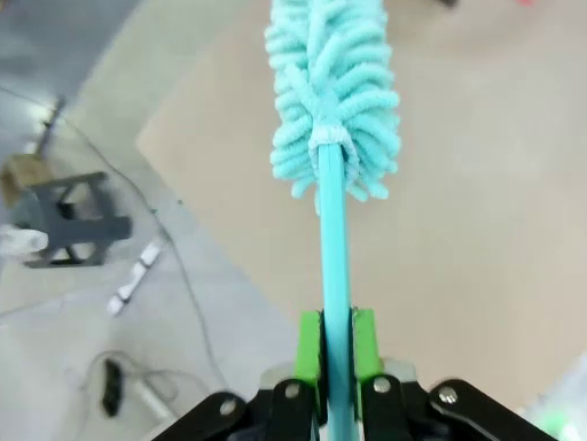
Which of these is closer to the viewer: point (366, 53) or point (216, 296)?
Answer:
point (366, 53)
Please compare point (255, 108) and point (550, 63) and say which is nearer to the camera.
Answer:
point (550, 63)
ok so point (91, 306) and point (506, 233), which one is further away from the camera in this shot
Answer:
point (91, 306)
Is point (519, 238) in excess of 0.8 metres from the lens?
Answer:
nope
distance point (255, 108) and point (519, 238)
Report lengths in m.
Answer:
0.34 metres
